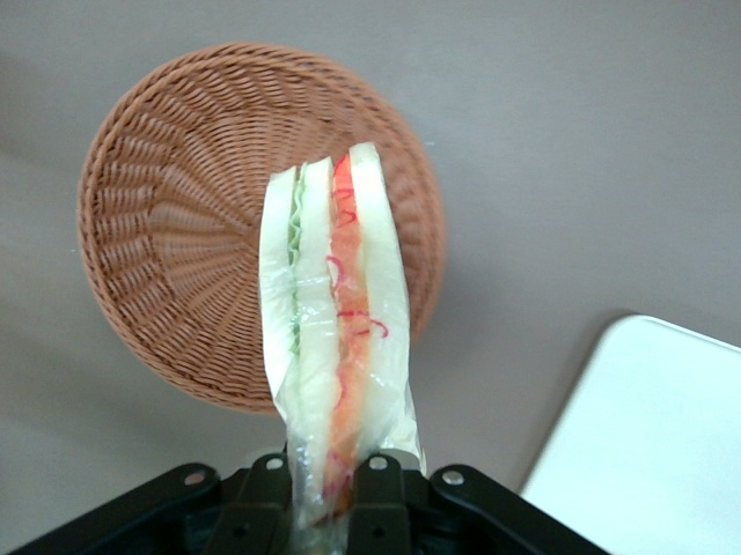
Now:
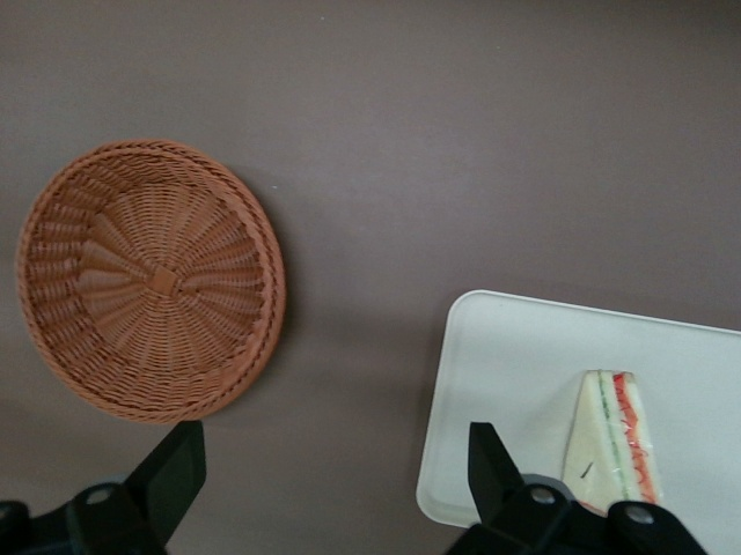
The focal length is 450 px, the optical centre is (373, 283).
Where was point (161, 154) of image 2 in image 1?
[310, 75]
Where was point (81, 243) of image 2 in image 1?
[161, 168]
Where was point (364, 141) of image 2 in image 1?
[557, 108]
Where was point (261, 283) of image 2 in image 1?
hidden
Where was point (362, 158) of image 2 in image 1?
[550, 131]
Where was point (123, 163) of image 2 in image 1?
[247, 75]
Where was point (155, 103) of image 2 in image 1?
out of view
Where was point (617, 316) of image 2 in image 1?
out of view
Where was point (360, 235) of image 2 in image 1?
[522, 225]
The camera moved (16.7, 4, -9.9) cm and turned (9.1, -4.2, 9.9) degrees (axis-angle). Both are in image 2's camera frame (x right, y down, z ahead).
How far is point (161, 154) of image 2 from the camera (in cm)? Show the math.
In image 1: (310, 75)
Lens distortion: small
Corrected for the turn = (310, 75) rotated by (-9.1, 4.2, -9.9) degrees = (319, 168)
Parallax in x = 319 − 161 = 158 px
Pixels from centre = 319 − 373 = -54 px
Depth = (focal length × move right − pixels from centre × move ahead) ÷ parallax = (450 × 16.7 − (-54) × (-9.9)) ÷ 158 = (7515 − 534.6) ÷ 158 = 6980.4 ÷ 158 = 44.2 cm
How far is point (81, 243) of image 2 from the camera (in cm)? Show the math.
In image 1: (161, 168)
Lens distortion: small
Corrected for the turn = (161, 168) rotated by (-9.1, 4.2, -9.9) degrees = (194, 277)
Parallax in x = 194 − 81 = 113 px
Pixels from centre = 194 − 373 = -179 px
Depth = (focal length × move right − pixels from centre × move ahead) ÷ parallax = (450 × 16.7 − (-179) × (-9.9)) ÷ 113 = (7515 − 1772.1) ÷ 113 = 5742.9 ÷ 113 = 50.8 cm
